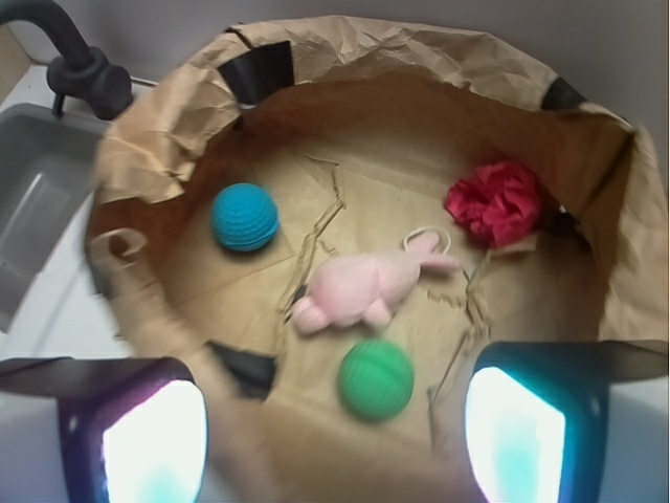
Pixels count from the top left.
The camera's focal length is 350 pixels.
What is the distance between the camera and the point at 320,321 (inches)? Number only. 7.8
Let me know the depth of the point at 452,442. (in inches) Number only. 7.6
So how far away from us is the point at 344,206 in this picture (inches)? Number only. 9.4
